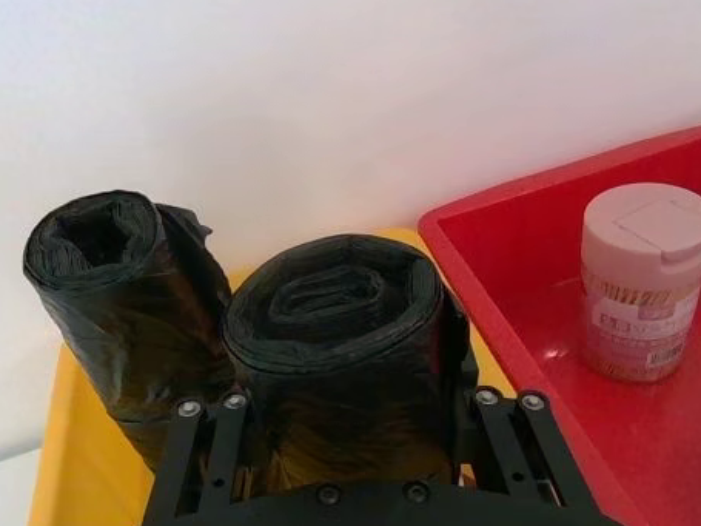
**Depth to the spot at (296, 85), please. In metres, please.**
0.272 metres

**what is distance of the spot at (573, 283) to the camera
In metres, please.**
0.357 metres

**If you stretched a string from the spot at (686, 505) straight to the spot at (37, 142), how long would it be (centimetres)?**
30.2 centimetres

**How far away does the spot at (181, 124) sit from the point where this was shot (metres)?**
0.260 metres

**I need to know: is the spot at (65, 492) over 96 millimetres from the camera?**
yes

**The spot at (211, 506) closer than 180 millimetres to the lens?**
yes

